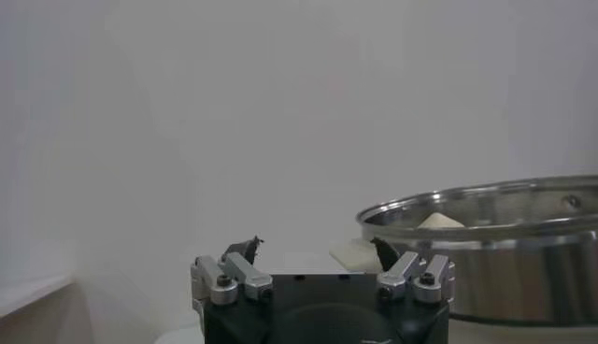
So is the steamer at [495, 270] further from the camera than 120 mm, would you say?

Yes.

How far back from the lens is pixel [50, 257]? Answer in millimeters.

Close to 605 mm.

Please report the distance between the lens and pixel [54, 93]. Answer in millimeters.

Roughly 599 mm from the viewpoint.

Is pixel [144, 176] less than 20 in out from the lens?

No.

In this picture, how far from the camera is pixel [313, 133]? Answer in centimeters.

The camera is 66.6 cm from pixel [313, 133].

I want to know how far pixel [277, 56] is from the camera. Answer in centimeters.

The camera is 65.2 cm from pixel [277, 56].

